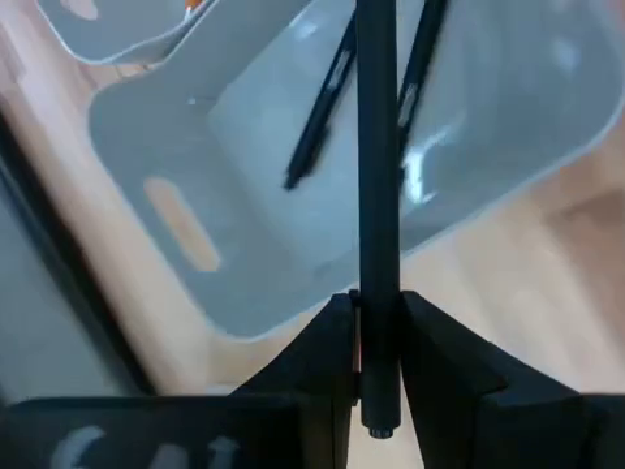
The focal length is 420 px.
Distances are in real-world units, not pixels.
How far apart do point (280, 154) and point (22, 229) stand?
0.821 feet

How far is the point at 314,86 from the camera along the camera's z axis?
0.782ft

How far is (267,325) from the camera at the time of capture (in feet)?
0.663

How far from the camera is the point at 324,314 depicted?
0.299 feet

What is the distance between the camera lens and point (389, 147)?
103 mm

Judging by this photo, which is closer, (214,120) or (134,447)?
(134,447)

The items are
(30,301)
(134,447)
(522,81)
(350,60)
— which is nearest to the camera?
(134,447)

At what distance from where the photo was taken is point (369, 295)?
0.101 meters

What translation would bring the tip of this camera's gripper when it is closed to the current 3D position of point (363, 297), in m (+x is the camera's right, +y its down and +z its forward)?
(-0.003, -0.005, -0.007)

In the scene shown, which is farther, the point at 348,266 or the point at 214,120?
the point at 214,120

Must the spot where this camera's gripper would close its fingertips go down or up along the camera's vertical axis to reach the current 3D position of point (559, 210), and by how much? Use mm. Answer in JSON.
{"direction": "up", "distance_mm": 32}

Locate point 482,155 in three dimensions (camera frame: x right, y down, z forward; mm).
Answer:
(86, -40, 209)

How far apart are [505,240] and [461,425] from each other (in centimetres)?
17.6

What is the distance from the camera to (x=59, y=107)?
0.330m

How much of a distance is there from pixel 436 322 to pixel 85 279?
0.345 m

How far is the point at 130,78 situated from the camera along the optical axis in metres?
0.207

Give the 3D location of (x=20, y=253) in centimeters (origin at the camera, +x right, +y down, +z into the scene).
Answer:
(-25.1, 1.6, 37.3)

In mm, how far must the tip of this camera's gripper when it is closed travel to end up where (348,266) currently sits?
136

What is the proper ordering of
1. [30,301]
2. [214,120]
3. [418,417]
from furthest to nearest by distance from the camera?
[30,301], [214,120], [418,417]

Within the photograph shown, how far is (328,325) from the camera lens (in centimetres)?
8.6

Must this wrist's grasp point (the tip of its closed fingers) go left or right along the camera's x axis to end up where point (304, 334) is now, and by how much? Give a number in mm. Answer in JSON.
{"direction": "left", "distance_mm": 18}

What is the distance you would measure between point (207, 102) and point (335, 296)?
7.75 inches

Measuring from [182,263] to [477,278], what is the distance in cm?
15.7

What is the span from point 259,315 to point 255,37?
14.9cm

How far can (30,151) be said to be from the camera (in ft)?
1.168

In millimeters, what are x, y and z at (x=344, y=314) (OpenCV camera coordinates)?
(7, 17, 91)

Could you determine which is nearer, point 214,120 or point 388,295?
point 388,295
